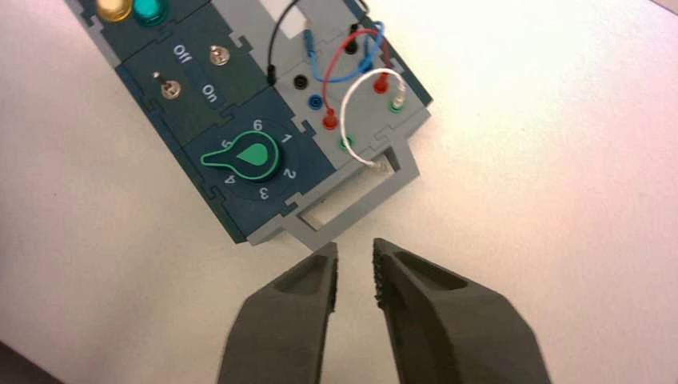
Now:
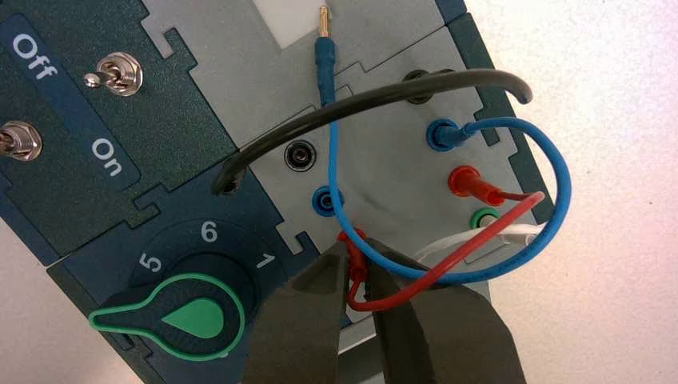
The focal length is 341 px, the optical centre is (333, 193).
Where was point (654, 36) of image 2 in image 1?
[489, 40]
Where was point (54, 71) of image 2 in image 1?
[190, 58]
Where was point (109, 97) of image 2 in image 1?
[213, 66]
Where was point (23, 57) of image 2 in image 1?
[177, 54]
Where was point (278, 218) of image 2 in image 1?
[292, 114]
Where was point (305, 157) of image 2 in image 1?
[302, 83]
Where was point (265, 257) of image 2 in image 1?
[286, 136]
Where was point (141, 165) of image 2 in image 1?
[225, 95]
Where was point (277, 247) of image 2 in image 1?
[292, 130]
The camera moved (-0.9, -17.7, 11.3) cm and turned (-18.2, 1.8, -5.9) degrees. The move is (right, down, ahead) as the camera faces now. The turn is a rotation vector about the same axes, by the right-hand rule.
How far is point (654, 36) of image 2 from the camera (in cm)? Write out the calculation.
Same point in image 1: (489, 40)
Lens distortion: small
With the camera's turn undone = (489, 40) rotated by (18.2, -1.8, 5.9) degrees = (533, -91)
Shift in y = -91 − 36 = -127 px
Pixels from centre = -91 − 193 = -284 px
Depth = (focal length × move down − pixels from centre × move ahead) / shift = (341 × (-17.7) − (-284) × 11.3) / (-127) = (-6035.7 − (-3209.2)) / (-127) = -2826.5 / (-127) = 22.3 cm
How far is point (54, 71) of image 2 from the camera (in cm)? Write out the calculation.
Same point in image 1: (190, 58)
Lens distortion: small
With the camera's turn undone = (190, 58) rotated by (18.2, -1.8, 5.9) degrees = (168, -114)
Shift in y = -114 − 71 = -185 px
Pixels from centre = -114 − 193 = -307 px
Depth = (focal length × move down − pixels from centre × move ahead) / shift = (341 × (-17.7) − (-307) × 11.3) / (-185) = (-6035.7 − (-3469.1)) / (-185) = -2566.6 / (-185) = 13.9 cm
